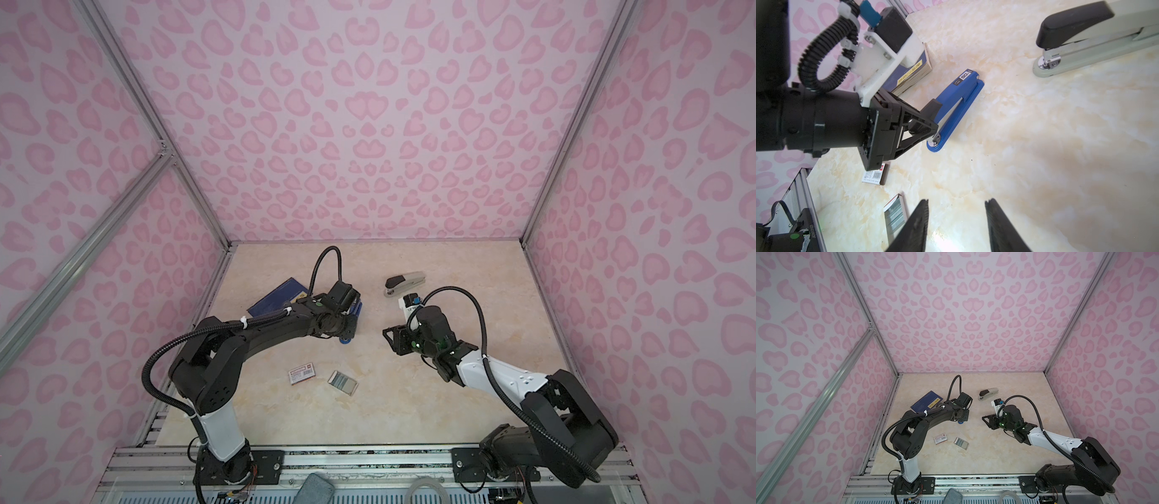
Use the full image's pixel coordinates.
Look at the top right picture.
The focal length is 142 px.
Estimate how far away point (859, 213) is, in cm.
29.5
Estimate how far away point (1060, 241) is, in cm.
14.0
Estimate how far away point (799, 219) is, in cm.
37.9
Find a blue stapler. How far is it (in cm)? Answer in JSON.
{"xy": [958, 91], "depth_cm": 23.1}
